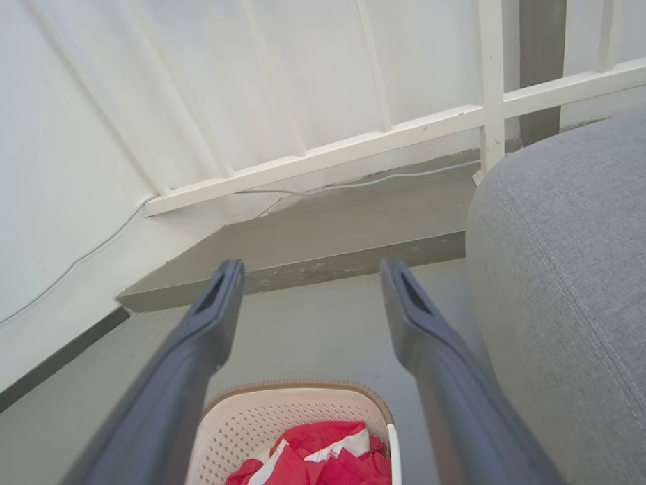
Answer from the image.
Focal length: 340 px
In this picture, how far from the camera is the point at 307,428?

The depth of the point at 307,428 is 19.1 in.

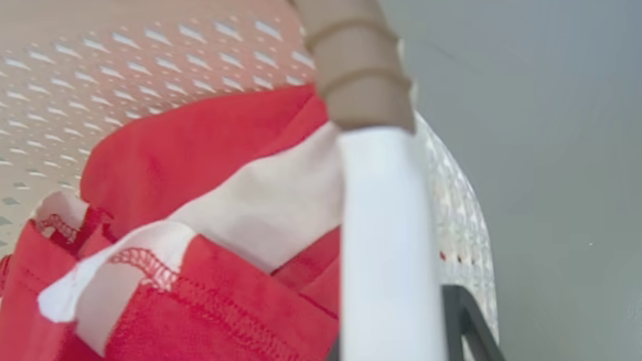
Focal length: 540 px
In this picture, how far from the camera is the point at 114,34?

The depth of the point at 114,34 is 7.6 in.

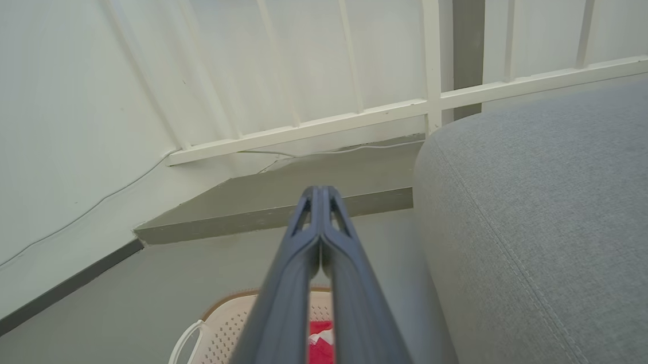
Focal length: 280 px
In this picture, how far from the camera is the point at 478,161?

The depth of the point at 478,161 is 14.2 in.

